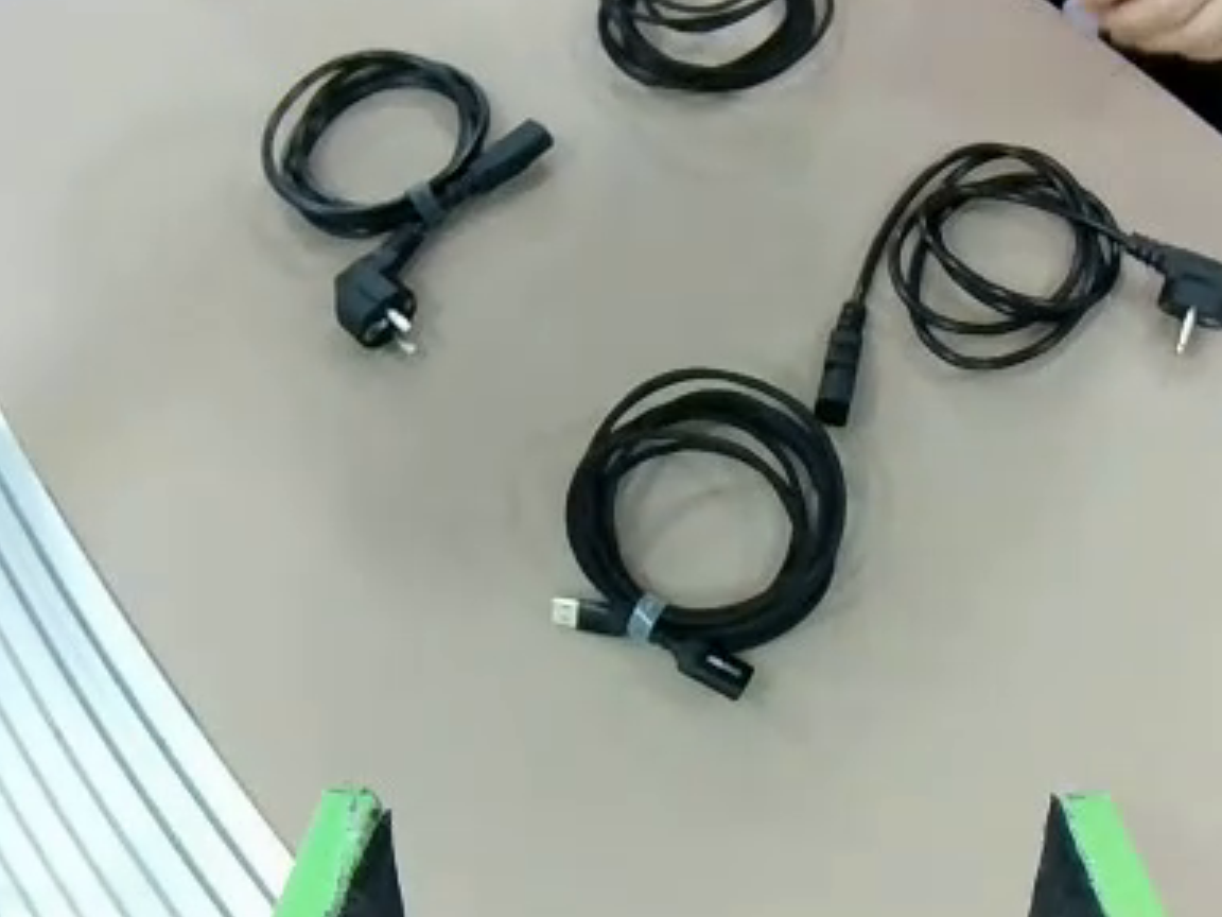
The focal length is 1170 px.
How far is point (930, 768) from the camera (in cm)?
49.0
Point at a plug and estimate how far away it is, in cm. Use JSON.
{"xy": [370, 297], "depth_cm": 54.5}
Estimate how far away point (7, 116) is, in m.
0.660
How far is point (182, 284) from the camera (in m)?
0.600
